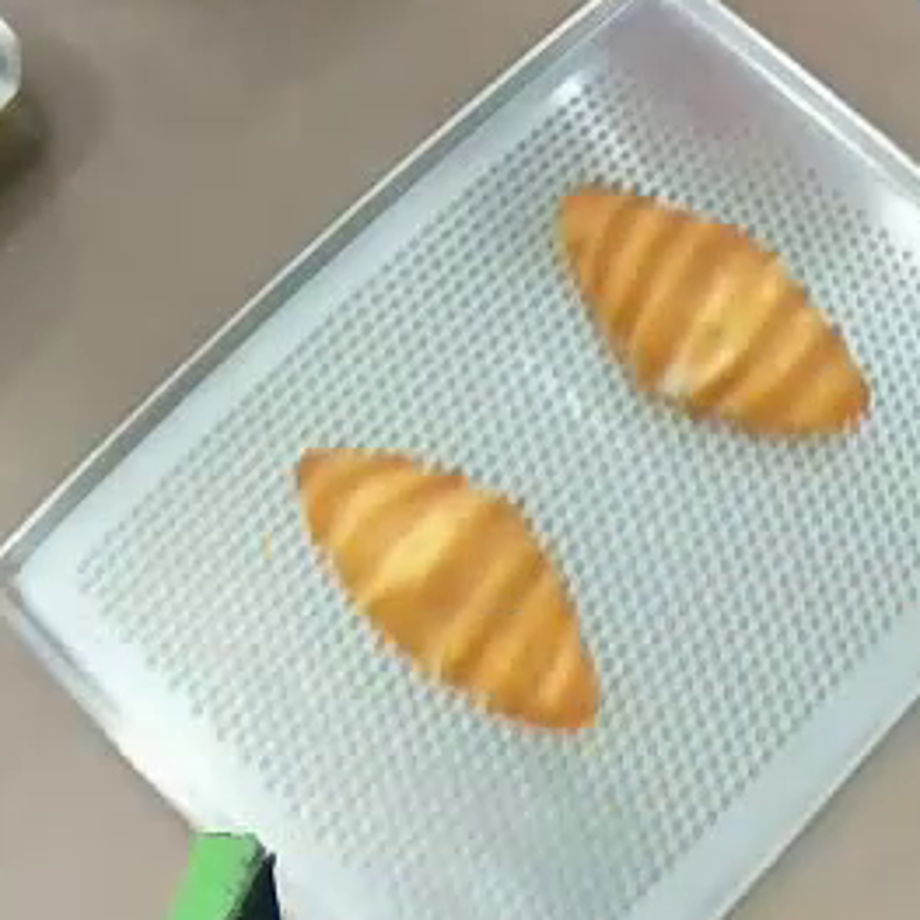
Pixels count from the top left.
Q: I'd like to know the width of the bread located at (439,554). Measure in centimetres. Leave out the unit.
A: 7
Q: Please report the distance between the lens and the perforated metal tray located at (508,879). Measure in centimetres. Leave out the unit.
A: 47
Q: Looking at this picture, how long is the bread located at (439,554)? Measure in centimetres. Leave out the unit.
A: 14
